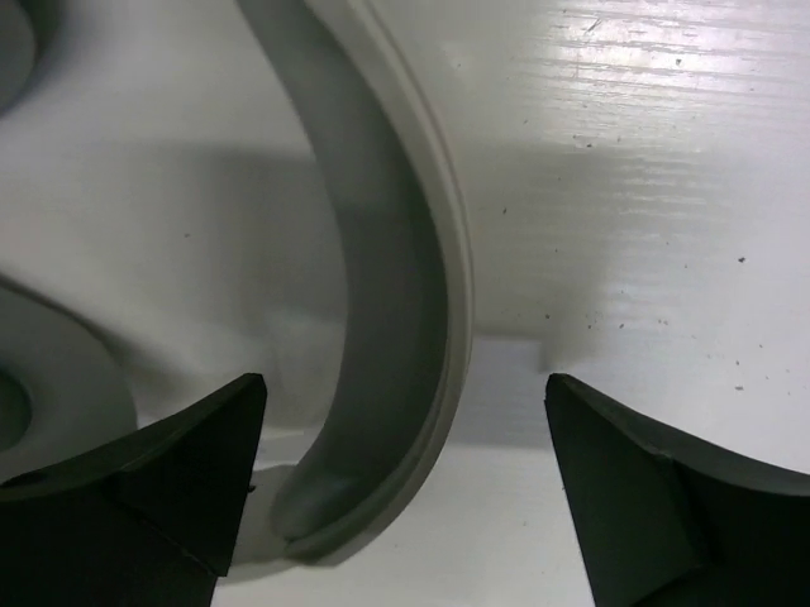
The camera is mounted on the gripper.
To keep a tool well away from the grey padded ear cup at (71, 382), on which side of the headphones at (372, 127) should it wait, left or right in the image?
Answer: right
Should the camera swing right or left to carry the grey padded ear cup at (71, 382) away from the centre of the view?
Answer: right
